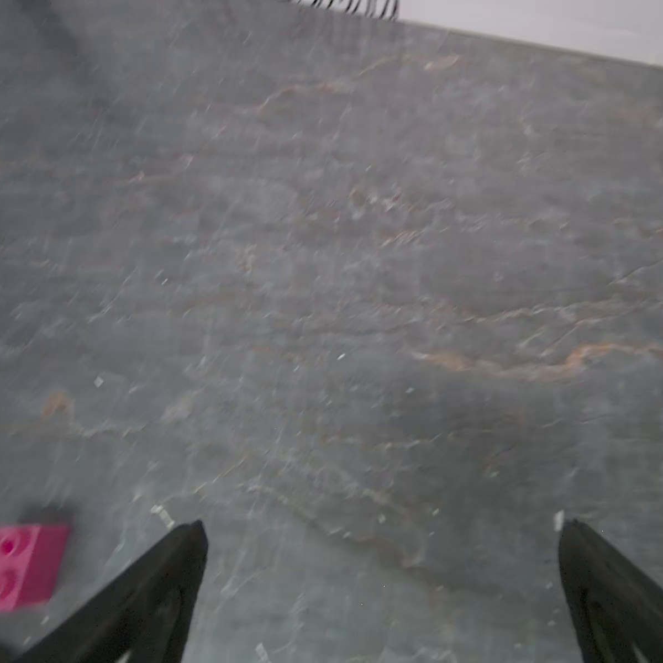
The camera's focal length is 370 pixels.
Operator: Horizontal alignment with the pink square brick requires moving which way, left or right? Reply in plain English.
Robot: Left, I think.
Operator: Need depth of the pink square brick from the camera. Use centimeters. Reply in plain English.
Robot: I'd estimate 17.1 centimetres.
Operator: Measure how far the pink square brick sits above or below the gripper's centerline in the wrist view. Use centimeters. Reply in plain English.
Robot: 8.1 centimetres down.
